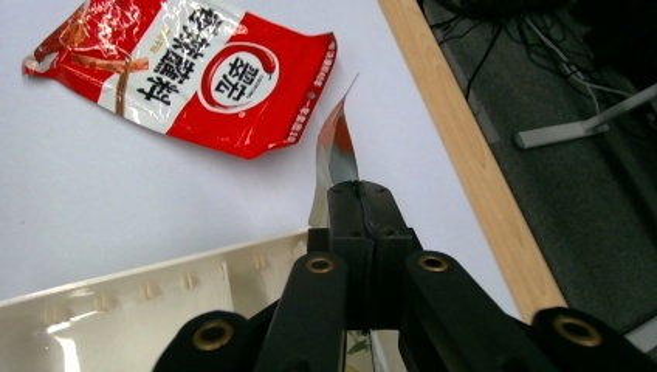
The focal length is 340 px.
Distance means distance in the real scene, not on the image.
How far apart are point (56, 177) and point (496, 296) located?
37.0cm

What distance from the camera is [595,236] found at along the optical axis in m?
1.27

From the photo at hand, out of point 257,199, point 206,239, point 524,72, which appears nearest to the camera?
point 206,239

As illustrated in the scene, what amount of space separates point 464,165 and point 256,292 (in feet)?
0.84

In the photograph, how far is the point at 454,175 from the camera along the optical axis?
13.24 inches

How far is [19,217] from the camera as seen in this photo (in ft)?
0.74

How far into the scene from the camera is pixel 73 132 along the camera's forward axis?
253 mm

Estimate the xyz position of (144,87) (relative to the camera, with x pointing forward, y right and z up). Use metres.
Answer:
(0.272, -0.148, 0.081)

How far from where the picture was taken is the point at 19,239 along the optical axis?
22.2cm

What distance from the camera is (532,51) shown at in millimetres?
1546

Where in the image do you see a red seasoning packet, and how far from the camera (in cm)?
(186, 73), 29.0 cm

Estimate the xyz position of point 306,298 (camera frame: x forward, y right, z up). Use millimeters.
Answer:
(62, -4, -20)

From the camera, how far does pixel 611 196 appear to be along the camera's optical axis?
1366 millimetres

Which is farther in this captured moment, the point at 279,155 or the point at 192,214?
the point at 279,155

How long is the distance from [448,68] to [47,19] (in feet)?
1.33

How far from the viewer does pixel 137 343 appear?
21.6 cm

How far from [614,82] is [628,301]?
3.456 ft

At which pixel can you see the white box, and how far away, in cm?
[155, 303], 22.5 cm

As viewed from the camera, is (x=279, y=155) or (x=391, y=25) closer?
(x=279, y=155)

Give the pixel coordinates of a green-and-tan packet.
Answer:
(337, 152)
